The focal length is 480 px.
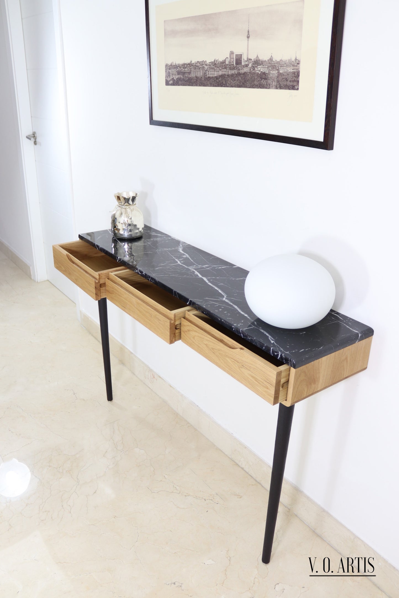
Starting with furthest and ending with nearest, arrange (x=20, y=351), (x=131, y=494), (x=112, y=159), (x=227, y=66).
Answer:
(x=20, y=351) → (x=112, y=159) → (x=131, y=494) → (x=227, y=66)

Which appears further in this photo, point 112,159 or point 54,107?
point 54,107

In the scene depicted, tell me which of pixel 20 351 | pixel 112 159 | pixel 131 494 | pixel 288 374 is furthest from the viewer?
pixel 20 351

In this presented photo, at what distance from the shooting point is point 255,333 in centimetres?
128

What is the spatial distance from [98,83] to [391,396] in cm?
189

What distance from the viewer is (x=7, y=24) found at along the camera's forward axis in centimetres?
310

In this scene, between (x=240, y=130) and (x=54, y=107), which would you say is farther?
(x=54, y=107)

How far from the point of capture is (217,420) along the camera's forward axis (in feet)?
6.72

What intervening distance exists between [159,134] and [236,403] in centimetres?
114

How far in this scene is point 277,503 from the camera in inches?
57.1

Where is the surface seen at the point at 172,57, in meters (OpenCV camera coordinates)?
(-0.10, -0.89, 1.76)

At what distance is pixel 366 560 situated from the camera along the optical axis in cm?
153

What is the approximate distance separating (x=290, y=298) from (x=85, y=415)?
139 cm

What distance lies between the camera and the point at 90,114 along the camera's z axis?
2.40 metres

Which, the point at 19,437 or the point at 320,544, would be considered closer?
the point at 320,544

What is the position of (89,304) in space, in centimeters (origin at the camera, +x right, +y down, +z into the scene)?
(-67, 3, 292)

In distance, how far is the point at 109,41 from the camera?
6.96ft

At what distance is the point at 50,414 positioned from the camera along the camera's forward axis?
223cm

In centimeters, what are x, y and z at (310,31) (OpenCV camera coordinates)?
(29, -70, 125)

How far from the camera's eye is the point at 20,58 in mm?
3168

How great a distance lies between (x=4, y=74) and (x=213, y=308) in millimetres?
2906

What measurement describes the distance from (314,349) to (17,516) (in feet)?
4.10

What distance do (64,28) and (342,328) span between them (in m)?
2.16
